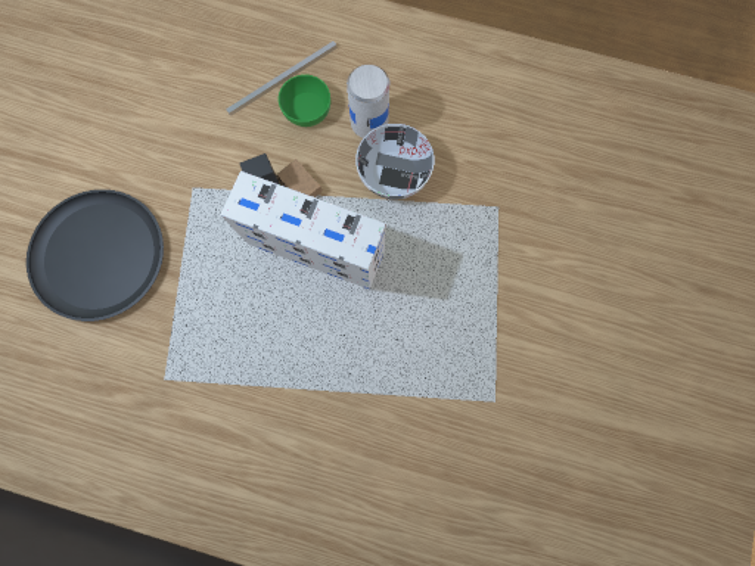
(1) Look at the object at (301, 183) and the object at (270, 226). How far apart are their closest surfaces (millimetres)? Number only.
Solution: 24
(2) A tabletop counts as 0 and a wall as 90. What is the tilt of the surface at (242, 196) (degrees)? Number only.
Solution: 0
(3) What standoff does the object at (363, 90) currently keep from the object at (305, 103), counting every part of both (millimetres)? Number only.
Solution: 36
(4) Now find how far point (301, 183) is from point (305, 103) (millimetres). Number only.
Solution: 163
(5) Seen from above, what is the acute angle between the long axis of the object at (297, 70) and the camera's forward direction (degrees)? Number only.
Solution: 53
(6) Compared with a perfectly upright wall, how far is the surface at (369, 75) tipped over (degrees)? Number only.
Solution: 90
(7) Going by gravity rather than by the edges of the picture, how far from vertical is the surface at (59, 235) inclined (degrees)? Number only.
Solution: 89
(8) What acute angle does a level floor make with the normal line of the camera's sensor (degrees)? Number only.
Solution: 79
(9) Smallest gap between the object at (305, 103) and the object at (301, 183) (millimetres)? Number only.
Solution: 63
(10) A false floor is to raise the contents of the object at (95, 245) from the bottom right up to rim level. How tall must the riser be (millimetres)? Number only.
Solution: 13
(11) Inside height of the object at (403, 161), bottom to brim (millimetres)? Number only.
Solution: 46
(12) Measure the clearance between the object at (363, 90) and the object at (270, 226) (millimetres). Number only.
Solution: 178
